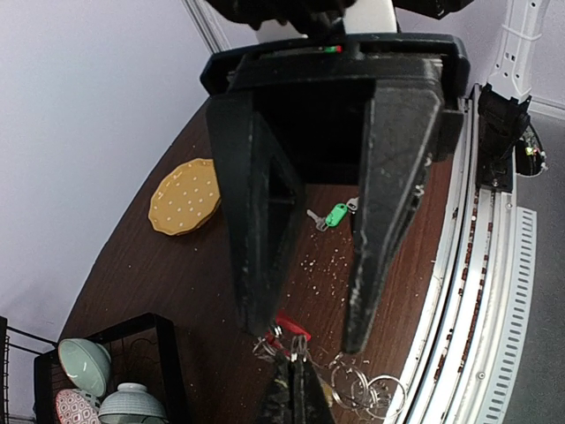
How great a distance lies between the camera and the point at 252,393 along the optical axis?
38.3cm

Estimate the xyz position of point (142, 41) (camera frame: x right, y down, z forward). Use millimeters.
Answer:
(-375, -453, 591)

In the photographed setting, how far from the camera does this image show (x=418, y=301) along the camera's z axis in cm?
38.5

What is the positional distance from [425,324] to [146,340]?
458 mm

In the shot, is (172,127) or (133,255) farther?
(172,127)

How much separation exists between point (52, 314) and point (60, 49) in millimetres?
598

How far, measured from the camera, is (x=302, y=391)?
72 mm

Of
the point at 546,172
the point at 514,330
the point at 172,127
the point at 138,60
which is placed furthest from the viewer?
the point at 172,127

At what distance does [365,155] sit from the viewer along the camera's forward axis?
0.076 metres

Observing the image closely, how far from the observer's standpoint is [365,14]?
79 millimetres

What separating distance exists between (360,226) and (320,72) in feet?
0.159

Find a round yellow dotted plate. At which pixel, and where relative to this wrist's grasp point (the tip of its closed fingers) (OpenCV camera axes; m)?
(184,196), offset (-0.236, -0.106, 0.527)

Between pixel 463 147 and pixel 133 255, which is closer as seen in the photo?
pixel 463 147

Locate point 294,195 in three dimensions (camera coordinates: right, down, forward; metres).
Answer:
(0.001, -0.011, 0.127)

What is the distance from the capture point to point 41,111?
0.433m

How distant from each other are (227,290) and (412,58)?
462mm

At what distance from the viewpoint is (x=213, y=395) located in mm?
394

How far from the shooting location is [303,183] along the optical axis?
139 millimetres
